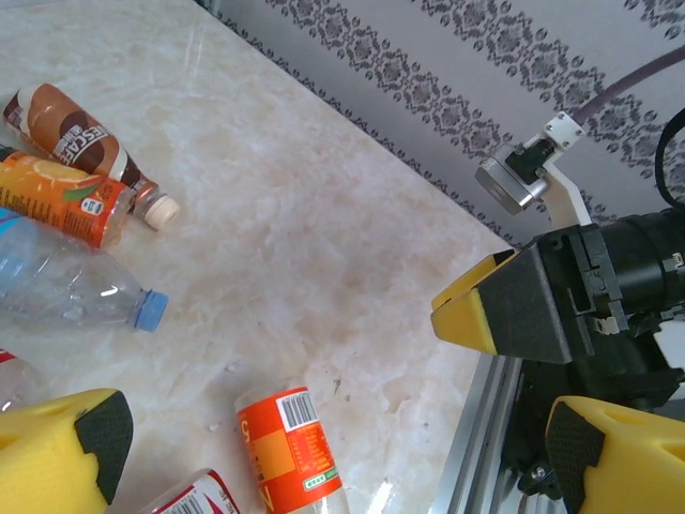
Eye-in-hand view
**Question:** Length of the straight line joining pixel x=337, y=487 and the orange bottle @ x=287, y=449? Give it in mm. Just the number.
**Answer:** 46

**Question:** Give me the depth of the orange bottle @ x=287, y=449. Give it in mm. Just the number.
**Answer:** 290

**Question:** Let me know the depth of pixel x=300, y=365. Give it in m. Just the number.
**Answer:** 0.395

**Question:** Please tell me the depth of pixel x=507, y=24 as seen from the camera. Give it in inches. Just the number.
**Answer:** 22.1

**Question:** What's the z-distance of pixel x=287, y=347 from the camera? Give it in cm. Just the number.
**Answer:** 40.1

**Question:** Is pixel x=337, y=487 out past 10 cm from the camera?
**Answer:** yep

